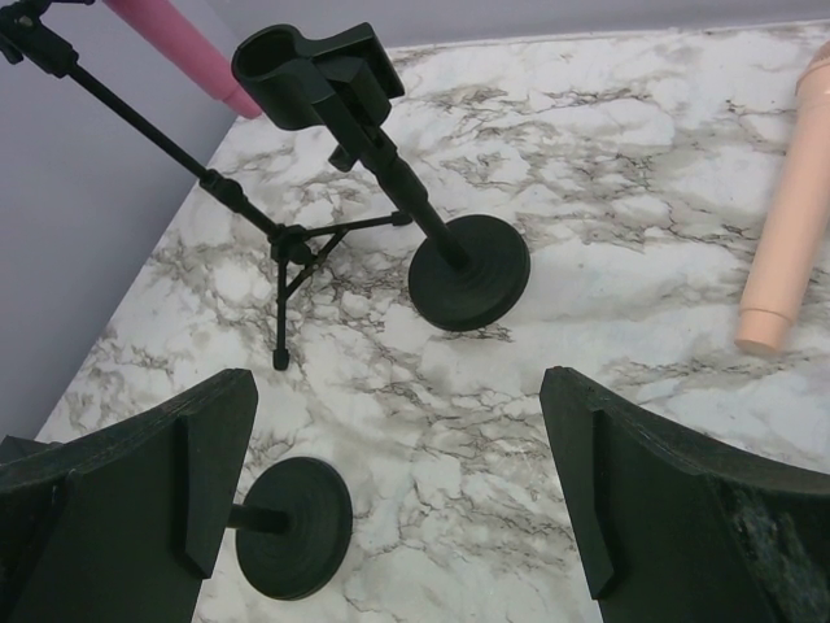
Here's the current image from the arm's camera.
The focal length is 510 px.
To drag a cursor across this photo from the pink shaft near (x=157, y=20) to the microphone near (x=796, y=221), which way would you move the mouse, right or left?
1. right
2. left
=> 1
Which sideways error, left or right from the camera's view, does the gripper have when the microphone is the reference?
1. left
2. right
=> 1
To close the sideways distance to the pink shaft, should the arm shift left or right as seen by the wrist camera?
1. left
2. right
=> 1
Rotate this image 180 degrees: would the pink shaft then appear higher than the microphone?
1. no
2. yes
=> 1
